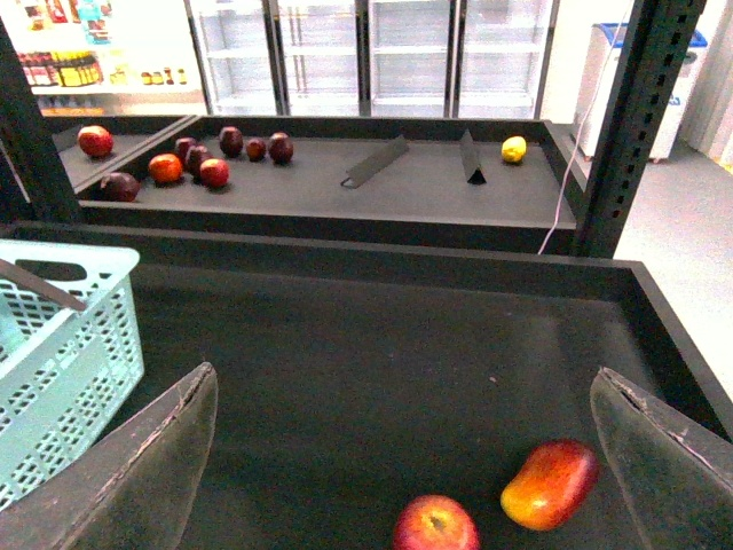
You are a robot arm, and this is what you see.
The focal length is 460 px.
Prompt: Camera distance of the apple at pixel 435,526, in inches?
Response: 15.9 in from the camera.

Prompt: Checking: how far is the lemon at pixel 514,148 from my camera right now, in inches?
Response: Depth: 51.0 in.

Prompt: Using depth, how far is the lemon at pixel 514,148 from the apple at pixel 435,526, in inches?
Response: Approximately 44.6 in.

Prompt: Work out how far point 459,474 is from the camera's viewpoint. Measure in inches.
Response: About 20.3 in from the camera.

